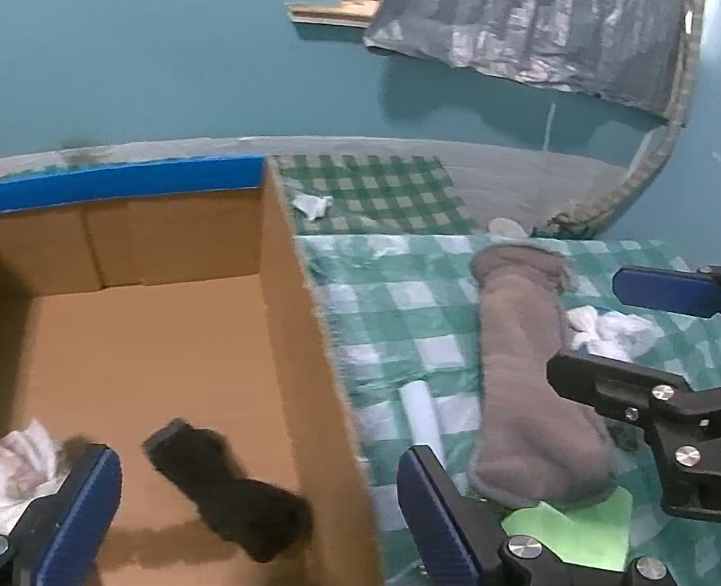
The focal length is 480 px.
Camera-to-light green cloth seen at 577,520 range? 27.0 cm
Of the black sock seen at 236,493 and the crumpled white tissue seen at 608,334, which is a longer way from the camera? The crumpled white tissue
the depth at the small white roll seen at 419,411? 30.8 cm
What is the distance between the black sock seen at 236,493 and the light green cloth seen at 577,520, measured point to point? 22.4 cm
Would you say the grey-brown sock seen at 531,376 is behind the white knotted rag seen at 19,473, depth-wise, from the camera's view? Yes
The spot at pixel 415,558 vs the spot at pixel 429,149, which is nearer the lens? The spot at pixel 415,558
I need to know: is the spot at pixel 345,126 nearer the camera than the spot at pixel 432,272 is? No
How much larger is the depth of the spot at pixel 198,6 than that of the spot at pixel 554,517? 51.1 cm
